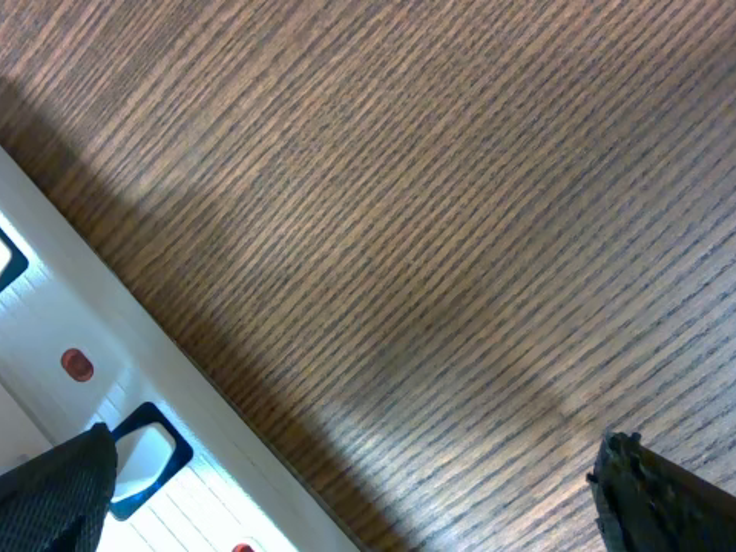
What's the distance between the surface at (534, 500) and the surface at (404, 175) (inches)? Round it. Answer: about 3 inches
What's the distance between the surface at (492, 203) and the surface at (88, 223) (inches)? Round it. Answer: about 4 inches
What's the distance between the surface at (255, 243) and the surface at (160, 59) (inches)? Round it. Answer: about 2 inches
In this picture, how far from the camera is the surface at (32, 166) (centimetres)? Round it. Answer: about 13 centimetres
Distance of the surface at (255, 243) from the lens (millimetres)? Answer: about 117 millimetres
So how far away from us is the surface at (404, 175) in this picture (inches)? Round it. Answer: about 4 inches
